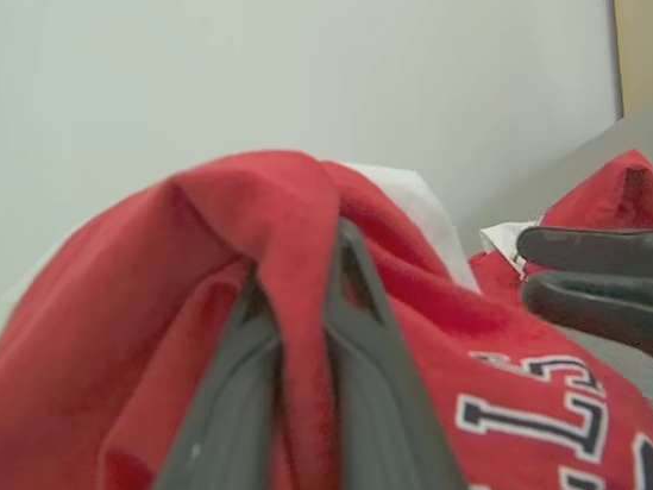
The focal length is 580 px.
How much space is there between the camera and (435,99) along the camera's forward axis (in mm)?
954

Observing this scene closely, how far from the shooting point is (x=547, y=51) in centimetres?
122.7

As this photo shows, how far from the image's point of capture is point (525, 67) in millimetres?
1162

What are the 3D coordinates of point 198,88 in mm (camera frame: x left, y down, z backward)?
(144, -176, -639)

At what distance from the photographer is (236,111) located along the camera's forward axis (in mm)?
676

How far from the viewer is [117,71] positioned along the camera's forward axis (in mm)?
569

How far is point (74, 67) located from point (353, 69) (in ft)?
1.33

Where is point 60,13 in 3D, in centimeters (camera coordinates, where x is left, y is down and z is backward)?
(25.2, -21.9, -52.4)

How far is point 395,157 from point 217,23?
1.146 feet

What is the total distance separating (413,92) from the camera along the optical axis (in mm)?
912

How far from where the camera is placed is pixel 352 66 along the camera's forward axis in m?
0.82

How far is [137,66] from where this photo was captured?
1.917 ft

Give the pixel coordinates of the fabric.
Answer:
(108,388)
